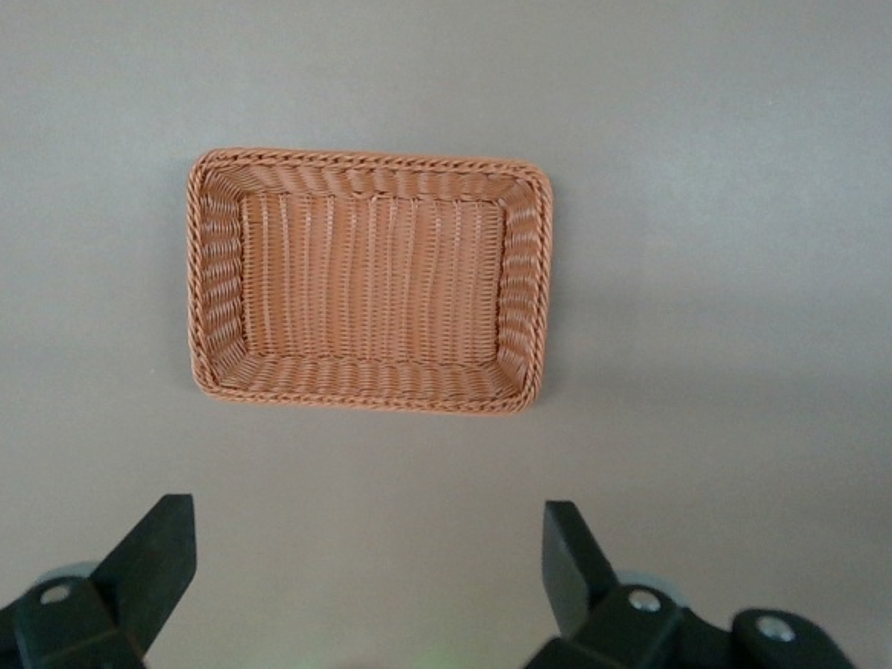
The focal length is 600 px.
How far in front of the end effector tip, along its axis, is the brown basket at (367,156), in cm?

40.6

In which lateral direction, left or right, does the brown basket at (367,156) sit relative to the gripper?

left

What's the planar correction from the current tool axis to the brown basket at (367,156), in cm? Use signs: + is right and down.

-2.7, -16.8

